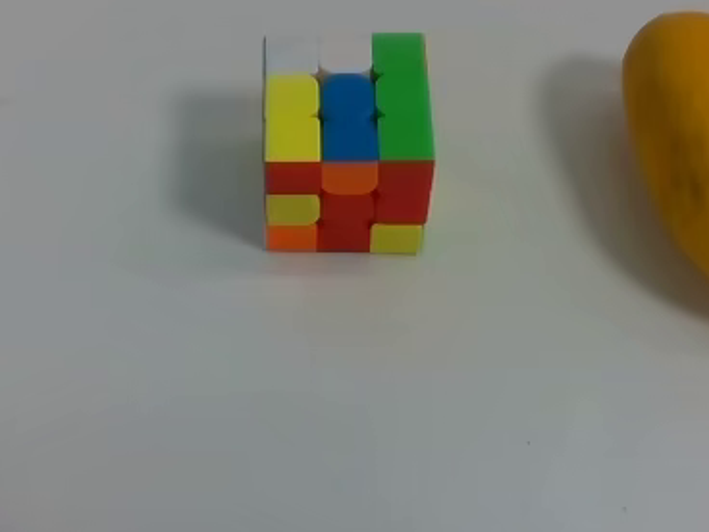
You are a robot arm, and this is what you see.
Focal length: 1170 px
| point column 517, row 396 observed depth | 35.4 cm |
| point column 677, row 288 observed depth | 37.7 cm |
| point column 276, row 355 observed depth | 36.1 cm |
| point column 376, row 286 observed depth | 37.4 cm |
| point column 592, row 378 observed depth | 35.9 cm |
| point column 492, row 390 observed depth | 35.5 cm |
